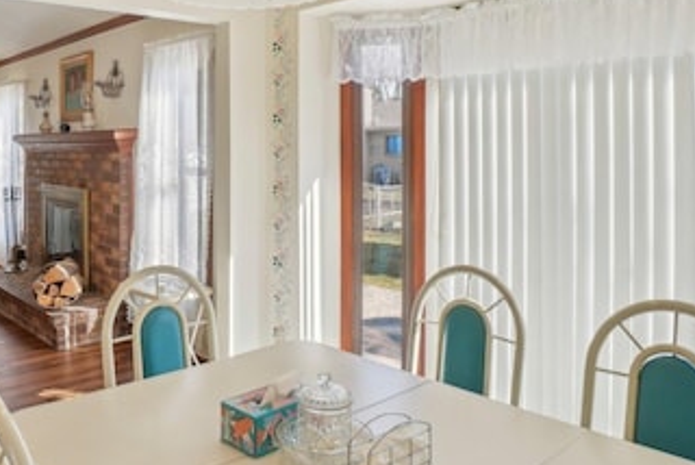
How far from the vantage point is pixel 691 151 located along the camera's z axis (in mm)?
2484

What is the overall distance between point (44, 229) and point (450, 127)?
172 inches

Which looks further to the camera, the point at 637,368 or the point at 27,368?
the point at 27,368

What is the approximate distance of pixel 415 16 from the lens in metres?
3.14

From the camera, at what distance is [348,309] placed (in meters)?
3.63

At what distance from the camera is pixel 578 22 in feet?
8.71

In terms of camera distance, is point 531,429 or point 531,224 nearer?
point 531,429

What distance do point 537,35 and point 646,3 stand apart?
1.37 ft

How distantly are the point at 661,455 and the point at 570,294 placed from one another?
3.98 ft

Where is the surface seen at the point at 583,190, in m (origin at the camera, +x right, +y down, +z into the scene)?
(0.93, -0.19, 2.76)

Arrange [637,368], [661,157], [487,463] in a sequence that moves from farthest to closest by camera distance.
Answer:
1. [661,157]
2. [637,368]
3. [487,463]

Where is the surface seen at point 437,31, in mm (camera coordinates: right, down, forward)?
(421, -975, 3079)

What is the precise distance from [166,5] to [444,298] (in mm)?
1939

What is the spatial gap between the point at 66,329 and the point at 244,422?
3.37 meters

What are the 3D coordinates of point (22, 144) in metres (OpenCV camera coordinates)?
(-3.24, -0.87, 5.89)

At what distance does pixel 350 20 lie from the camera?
126 inches

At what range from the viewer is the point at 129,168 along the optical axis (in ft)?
15.5

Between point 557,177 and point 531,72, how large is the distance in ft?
1.51

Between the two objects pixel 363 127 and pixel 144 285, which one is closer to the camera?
pixel 363 127

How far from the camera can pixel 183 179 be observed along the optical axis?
4244 millimetres

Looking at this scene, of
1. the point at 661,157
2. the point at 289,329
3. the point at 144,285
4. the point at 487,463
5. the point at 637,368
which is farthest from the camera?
the point at 144,285

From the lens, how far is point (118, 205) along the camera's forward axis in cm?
477

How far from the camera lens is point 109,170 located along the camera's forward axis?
4815 mm
